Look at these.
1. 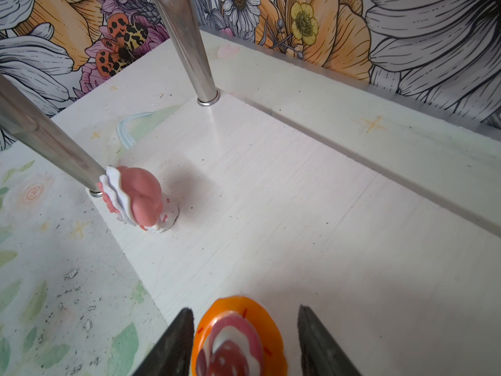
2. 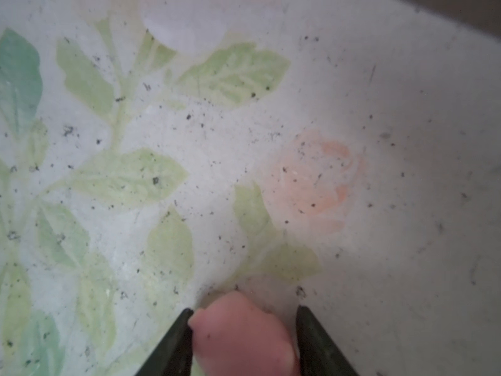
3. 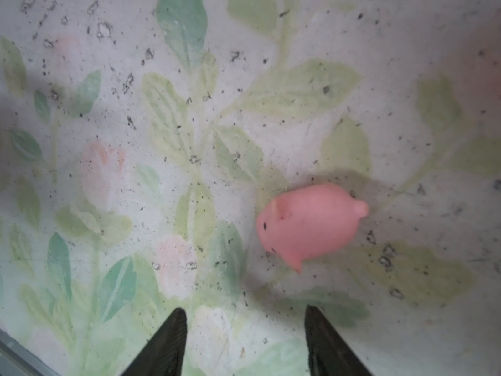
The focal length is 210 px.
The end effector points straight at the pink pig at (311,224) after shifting 2.9 cm right and 3.8 cm up.
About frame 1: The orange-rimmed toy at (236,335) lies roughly 0.9 cm from the fingertips.
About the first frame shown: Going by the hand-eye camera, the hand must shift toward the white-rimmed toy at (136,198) up.
